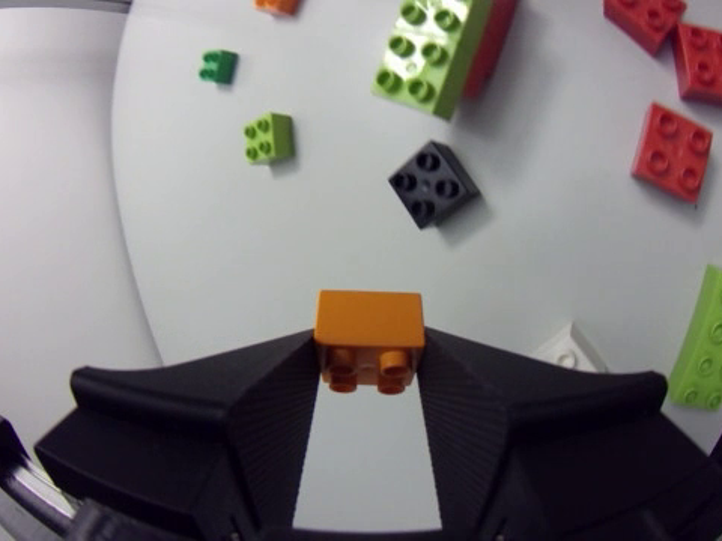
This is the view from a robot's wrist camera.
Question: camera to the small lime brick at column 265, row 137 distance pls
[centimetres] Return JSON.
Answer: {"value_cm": 21.7}

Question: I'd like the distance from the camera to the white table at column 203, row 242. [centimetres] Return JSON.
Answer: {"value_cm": 33.3}

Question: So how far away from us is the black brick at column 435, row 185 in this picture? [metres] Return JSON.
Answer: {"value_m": 0.150}

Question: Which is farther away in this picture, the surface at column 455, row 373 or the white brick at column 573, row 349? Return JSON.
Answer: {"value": "white brick at column 573, row 349"}

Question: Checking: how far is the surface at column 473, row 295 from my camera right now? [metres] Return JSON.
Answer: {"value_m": 0.172}

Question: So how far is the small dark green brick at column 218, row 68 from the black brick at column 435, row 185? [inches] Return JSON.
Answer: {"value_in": 9.2}

